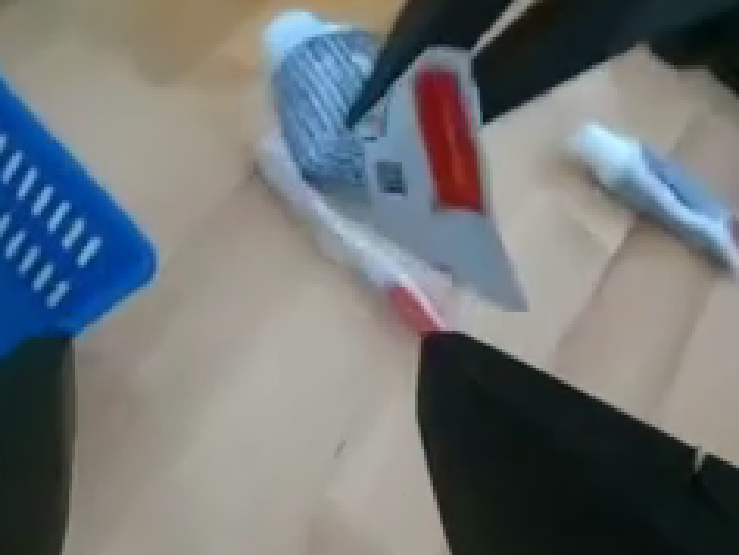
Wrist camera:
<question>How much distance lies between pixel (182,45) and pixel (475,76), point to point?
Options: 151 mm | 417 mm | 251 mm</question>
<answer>251 mm</answer>
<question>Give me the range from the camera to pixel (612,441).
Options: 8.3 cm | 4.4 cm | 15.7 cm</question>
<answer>8.3 cm</answer>
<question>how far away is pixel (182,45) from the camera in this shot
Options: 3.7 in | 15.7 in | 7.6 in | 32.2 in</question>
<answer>15.7 in</answer>
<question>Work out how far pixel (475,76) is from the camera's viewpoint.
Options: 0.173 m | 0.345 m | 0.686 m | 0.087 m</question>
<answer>0.173 m</answer>
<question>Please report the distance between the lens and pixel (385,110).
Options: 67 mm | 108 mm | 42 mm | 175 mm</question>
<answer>175 mm</answer>
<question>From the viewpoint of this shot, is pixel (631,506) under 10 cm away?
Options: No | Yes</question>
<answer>Yes</answer>
